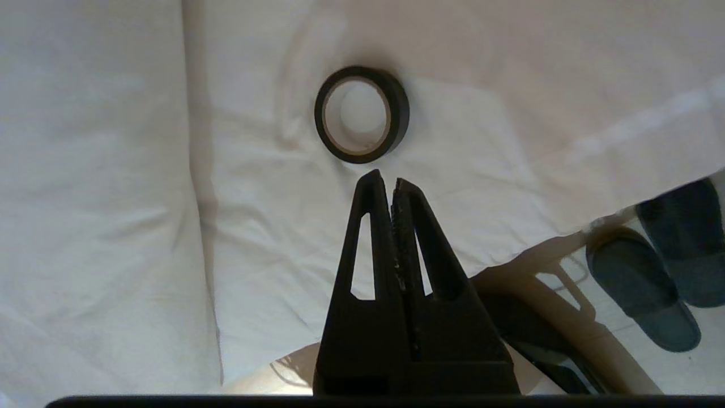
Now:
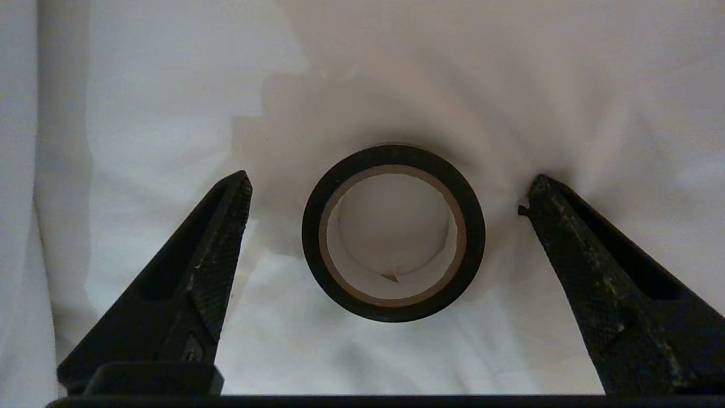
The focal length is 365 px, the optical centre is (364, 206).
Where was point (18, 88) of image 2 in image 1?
[179, 65]
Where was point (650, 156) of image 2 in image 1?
[488, 51]
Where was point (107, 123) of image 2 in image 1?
[219, 80]
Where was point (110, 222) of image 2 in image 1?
[223, 137]
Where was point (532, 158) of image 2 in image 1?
[432, 62]
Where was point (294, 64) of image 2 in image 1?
[310, 32]
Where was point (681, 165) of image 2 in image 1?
[505, 53]
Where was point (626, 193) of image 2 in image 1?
[481, 73]
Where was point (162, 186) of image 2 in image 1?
[250, 111]
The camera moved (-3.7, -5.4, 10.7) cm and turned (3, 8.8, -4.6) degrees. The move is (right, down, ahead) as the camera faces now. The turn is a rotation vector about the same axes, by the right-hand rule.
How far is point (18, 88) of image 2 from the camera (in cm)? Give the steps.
Match in image 1: (179, 65)
Lens distortion: small
Without the rotation = (179, 65) rotated by (-3, -8.8, 4.6) degrees = (120, 57)
Shift in x = 120 − 18 = 102 px
Pixels from centre = 120 − 364 = -244 px
Depth = (focal length × move right − pixels from centre × move ahead) ÷ shift = (365 × (-3.7) − (-244) × 10.7) ÷ 102 = (-1350.5 − (-2610.8)) ÷ 102 = 1260.3 ÷ 102 = 12.4 cm
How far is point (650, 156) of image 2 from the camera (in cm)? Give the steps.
Match in image 1: (488, 51)
Lens distortion: small
Without the rotation = (488, 51) rotated by (-3, -8.8, 4.6) degrees = (437, 86)
Shift in x = 437 − 650 = -213 px
Pixels from centre = 437 − 364 = 73 px
Depth = (focal length × move right − pixels from centre × move ahead) ÷ shift = (365 × (-3.7) − 73 × 10.7) ÷ (-213) = (-1350.5 − 781.1) ÷ (-213) = -2131.6 ÷ (-213) = 10.0 cm
